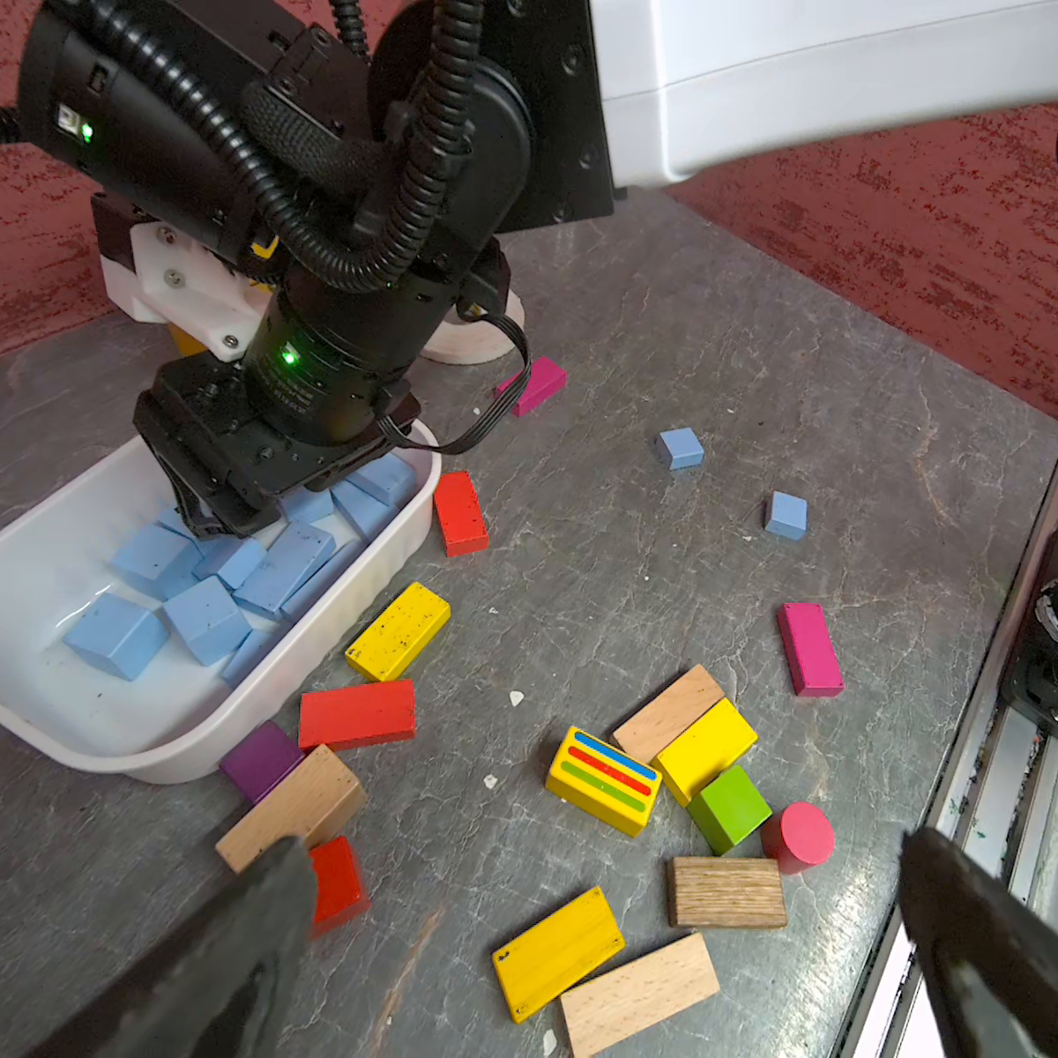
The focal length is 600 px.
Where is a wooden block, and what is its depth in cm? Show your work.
Location: (294, 806)
Opposite edges: (268, 794), (316, 846)
Span in the image = sqrt((316 - 268)^2 + (846 - 794)^2) = 71 px
True span: about 3.4 cm
Distance = focal length * true span / span in the image = 600 * 3.4 / 71 = 28.7 cm
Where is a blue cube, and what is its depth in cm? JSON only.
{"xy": [681, 448], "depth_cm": 49.7}
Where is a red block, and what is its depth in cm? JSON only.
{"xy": [337, 881], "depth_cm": 27.7}
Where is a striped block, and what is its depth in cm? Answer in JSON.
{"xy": [601, 780], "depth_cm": 32.1}
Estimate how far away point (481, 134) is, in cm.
15.6
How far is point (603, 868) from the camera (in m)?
0.323
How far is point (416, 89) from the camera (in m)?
0.160
